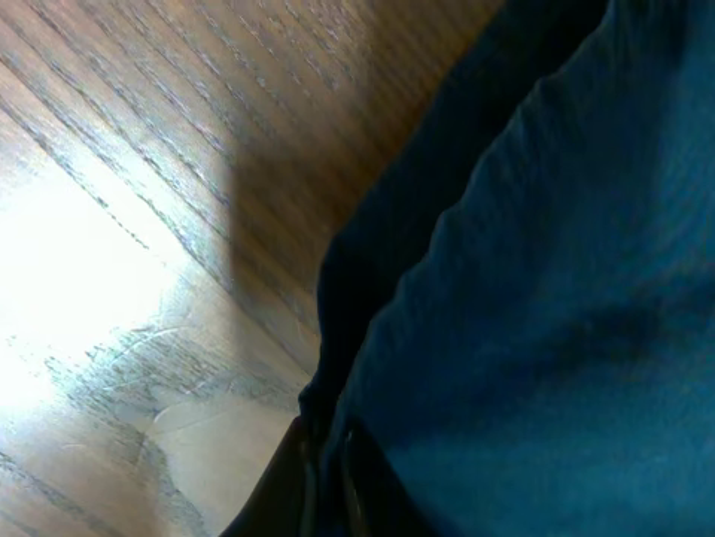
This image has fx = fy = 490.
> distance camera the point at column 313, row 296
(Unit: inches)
5.2
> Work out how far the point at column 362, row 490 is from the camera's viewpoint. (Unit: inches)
2.6
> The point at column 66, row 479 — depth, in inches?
5.3
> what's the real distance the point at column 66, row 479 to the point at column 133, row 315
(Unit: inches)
2.2
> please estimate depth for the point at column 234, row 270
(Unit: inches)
5.0
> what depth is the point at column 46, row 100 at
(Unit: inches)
4.1
